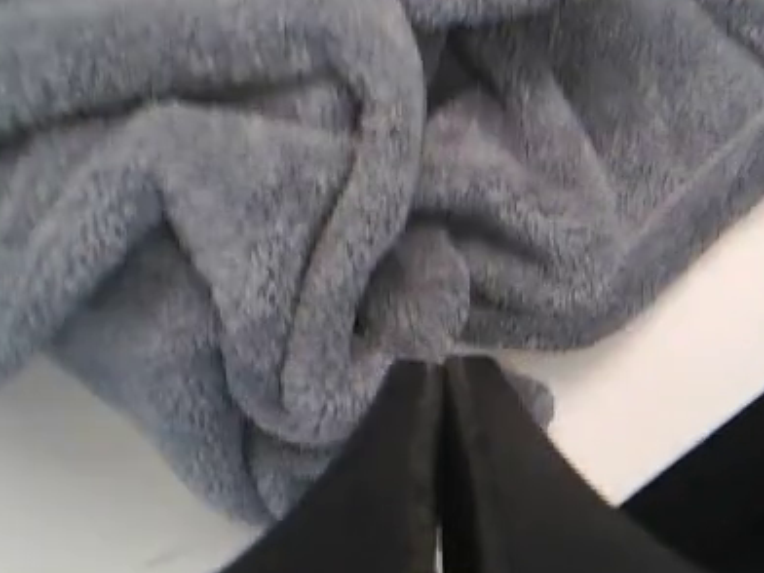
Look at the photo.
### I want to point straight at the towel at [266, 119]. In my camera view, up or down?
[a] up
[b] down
[a] up

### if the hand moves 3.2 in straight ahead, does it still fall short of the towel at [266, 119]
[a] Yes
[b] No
[a] Yes

